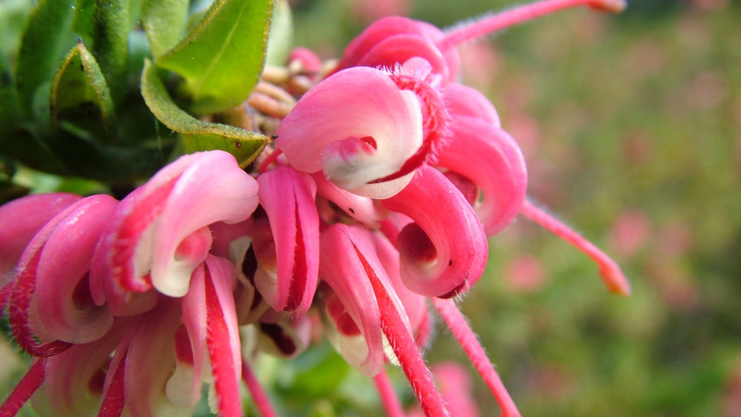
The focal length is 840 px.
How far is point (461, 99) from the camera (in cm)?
6.8
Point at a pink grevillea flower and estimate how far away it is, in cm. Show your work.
Pixel: (170, 228)
Edge pixels: (96, 300), (236, 162)
Apparent size = sqrt((236 - 96)**2 + (300 - 162)**2) = 197 px
Physical size ~ 1.3 cm
Distance from the camera = focal length * physical size / apparent size = 840 * 1.3 / 197 = 5.5 cm
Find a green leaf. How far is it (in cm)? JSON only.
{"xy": [198, 128], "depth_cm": 5.9}
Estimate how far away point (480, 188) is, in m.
0.066
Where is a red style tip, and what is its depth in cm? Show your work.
Pixel: (582, 245)
Edge pixels: (524, 201), (630, 288)
Apparent size = sqrt((630 - 524)**2 + (288 - 201)**2) = 137 px
Physical size ~ 1.2 cm
Distance from the camera = focal length * physical size / apparent size = 840 * 1.2 / 137 = 7.4 cm
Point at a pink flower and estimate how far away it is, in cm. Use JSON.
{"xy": [354, 131], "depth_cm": 5.8}
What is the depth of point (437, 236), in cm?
6.2
